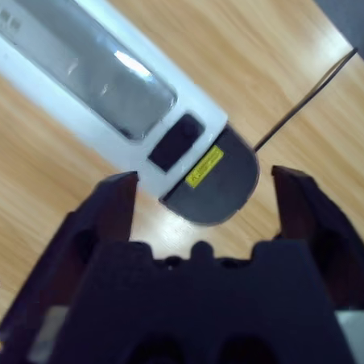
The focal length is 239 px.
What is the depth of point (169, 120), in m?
0.175
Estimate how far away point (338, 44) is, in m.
0.425
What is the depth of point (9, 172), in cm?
35.5
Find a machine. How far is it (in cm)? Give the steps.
Pixel: (81, 86)
Edge pixels: (69, 127), (144, 35)
Size in pixels = sqrt((144 - 69)^2 + (127 - 35)^2) = 119 px
Actual size ≈ 9.1 cm
Distance from the camera = focal length * actual size / size in pixels = 239 * 9.1 / 119 = 18.3 cm
